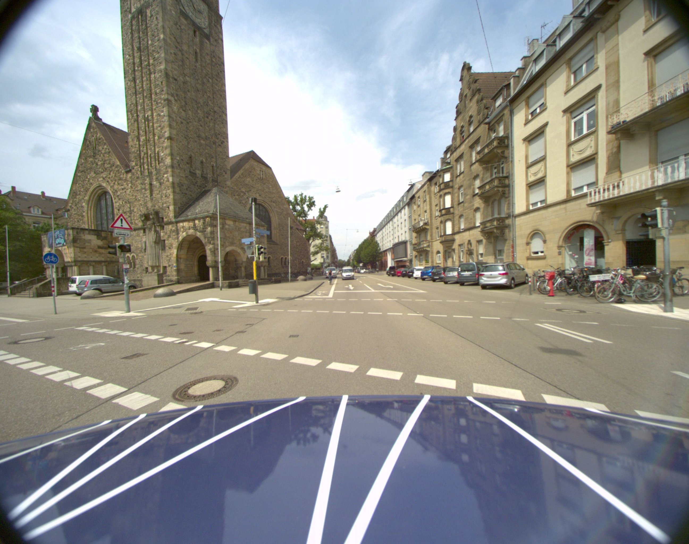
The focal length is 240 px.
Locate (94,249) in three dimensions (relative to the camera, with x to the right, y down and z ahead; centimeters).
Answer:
(-2713, -272, 2612)

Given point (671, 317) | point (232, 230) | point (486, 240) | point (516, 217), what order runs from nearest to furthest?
point (671, 317), point (516, 217), point (232, 230), point (486, 240)

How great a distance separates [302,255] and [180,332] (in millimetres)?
42064

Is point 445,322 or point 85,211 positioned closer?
point 445,322

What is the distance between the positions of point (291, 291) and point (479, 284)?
1392 centimetres

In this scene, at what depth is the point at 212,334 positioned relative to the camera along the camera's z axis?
704cm

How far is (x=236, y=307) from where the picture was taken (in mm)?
12683

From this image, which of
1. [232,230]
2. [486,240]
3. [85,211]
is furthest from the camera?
[85,211]

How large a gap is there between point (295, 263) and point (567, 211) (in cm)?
3761

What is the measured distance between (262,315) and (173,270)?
20.0 meters

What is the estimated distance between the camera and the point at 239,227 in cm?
2437

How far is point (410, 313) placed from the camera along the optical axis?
8.83 m

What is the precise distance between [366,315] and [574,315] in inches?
266

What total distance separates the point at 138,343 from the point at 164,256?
22868 mm

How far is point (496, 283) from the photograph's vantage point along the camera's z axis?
14.4 metres

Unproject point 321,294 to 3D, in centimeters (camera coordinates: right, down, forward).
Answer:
(-176, 142, 1760)

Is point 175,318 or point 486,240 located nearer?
point 175,318

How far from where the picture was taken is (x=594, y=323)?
666 centimetres

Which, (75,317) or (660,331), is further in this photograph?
(75,317)

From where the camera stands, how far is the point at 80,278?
2204cm

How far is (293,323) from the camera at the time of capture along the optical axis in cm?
808

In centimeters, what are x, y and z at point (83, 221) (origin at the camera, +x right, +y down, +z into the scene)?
(-3389, -682, 3120)

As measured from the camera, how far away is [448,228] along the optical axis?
33012 mm
